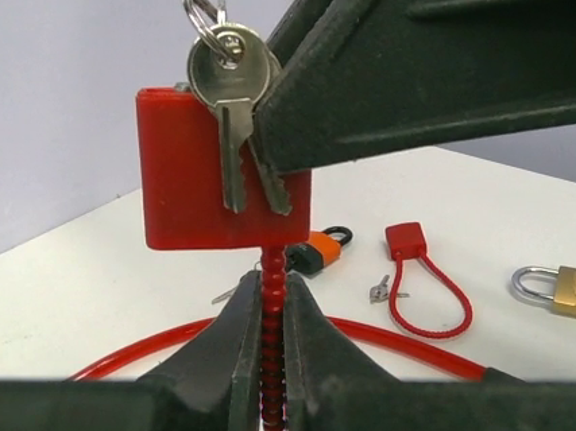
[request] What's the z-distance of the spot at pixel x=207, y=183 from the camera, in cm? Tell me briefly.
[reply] Approximately 10.3 cm.
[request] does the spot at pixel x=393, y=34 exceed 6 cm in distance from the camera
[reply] Yes
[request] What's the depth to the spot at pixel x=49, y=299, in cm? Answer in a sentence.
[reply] The depth is 51.4 cm.
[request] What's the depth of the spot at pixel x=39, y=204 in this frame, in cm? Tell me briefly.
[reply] 61.8 cm.
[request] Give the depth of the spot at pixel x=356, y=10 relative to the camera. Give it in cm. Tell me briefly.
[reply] Looks like 8.8 cm.
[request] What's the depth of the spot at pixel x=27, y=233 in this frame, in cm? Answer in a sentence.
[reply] It's about 62.0 cm away.
